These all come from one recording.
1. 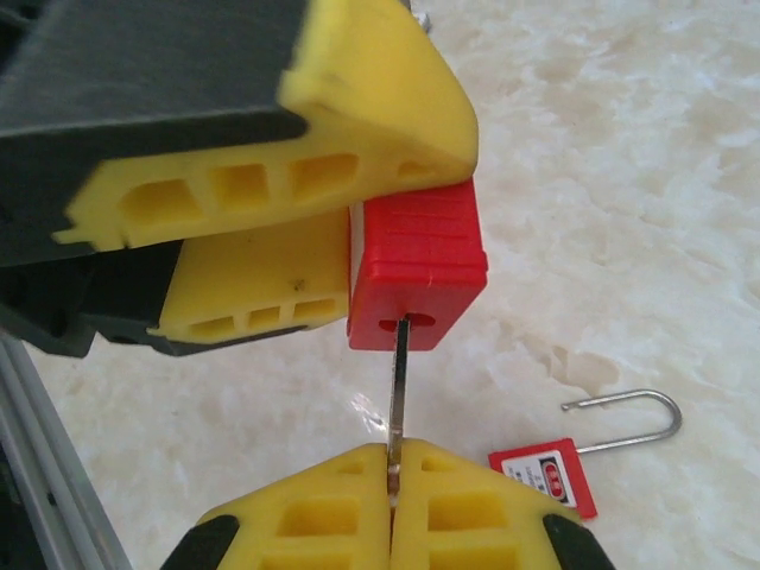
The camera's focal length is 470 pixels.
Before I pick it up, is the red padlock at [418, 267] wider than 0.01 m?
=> Yes.
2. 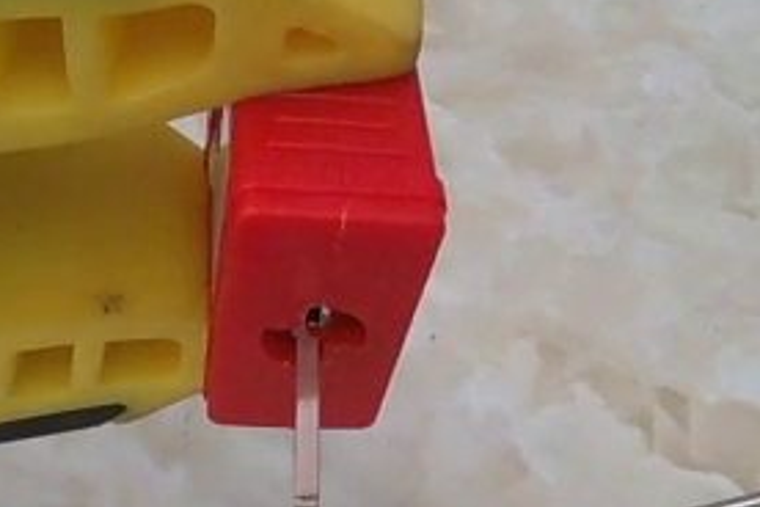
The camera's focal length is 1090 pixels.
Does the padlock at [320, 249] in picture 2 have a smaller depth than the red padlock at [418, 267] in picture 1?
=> No.
